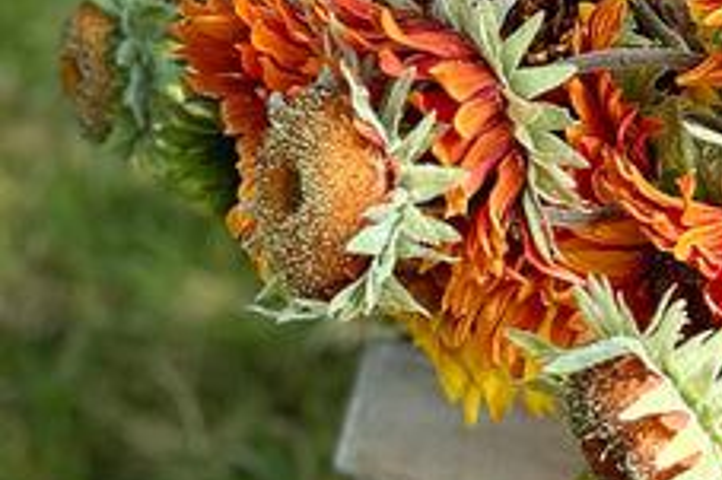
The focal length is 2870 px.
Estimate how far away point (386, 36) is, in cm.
96.0
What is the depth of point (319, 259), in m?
0.94
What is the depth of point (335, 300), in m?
0.94
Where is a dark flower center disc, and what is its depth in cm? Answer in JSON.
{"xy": [316, 192], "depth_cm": 93.7}
